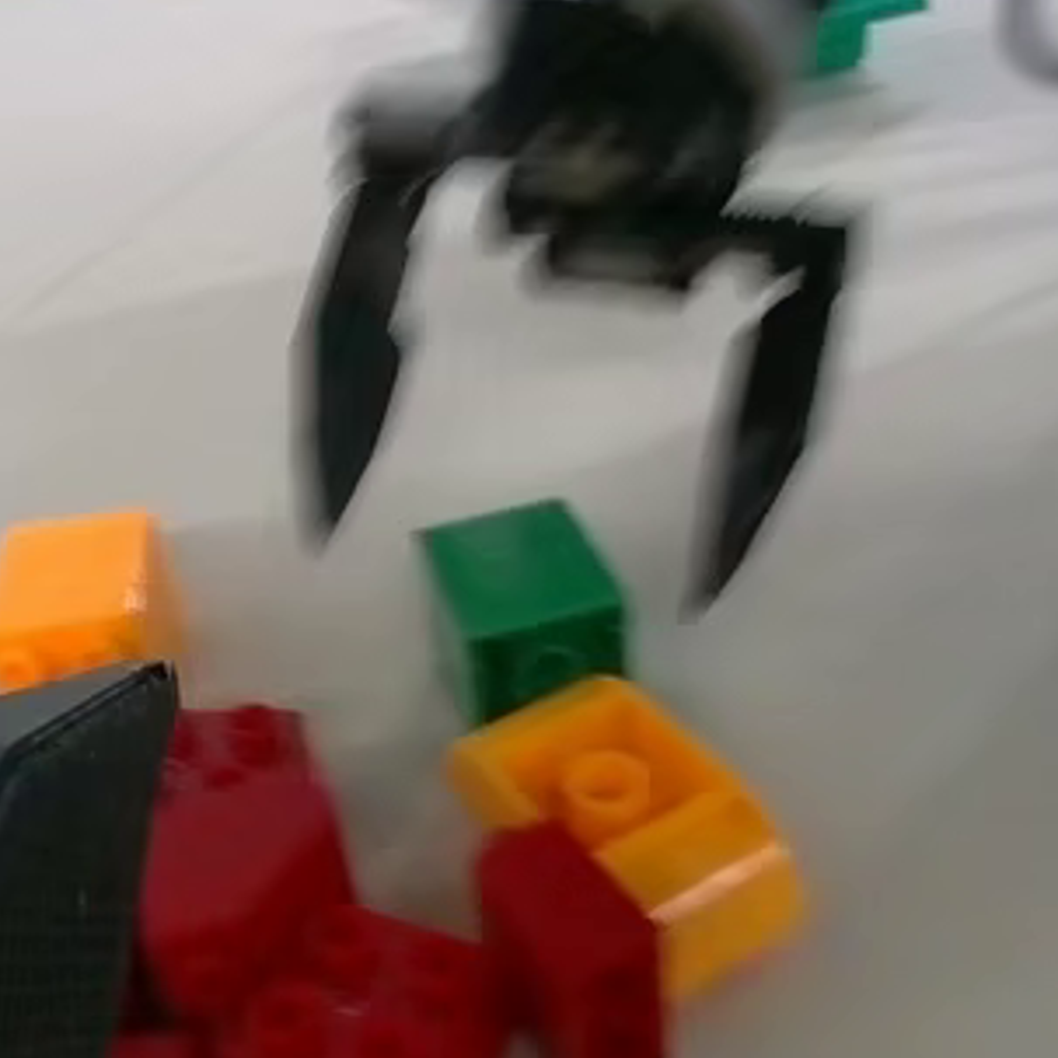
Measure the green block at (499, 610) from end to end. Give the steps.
Real size ~ 3.4 cm
Endpoints: (436, 632), (612, 573)
Size in pixels = sqrt((612 - 436)**2 + (632 - 573)**2) = 186 px
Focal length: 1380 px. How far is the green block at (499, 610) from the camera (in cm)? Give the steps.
Distance from the camera = focal length * real size / size in pixels = 1380 * 3.4 / 186 = 25.2 cm
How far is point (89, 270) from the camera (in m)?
0.477
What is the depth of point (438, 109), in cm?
24.5
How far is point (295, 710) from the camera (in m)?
0.275
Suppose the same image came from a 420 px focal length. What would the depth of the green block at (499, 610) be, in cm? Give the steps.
Distance from the camera = focal length * real size / size in pixels = 420 * 3.4 / 186 = 7.7 cm
